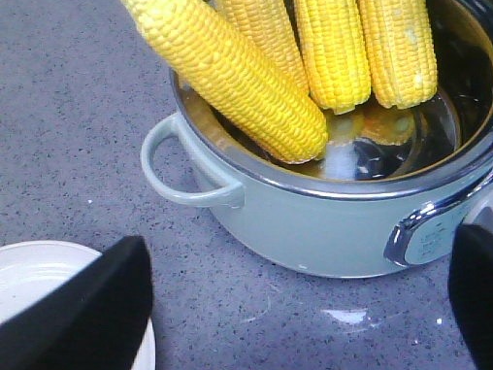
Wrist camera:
Input: For a person standing where the camera is and facing the same way, which hand, right or left, is farther from the white plate at [35, 267]?
Options: left | right
Output: right
Input: Should an alarm that triggers when the corn is right of the gripper in the camera view stay silent?
Options: yes | no
Output: yes
Input: If I push the pot at [376, 209] from its left side, will it move away from the centre or toward the centre of the photo?
Options: away from the centre | toward the centre
Output: away from the centre
Input: Which side of the white plate at [35, 267] would you tap to send it away from the middle of the picture, left or right?
Options: left | right
Output: right
Input: Would a sideways shift to the camera's left take the gripper toward or away from the corn?
Options: away from | toward
Output: toward
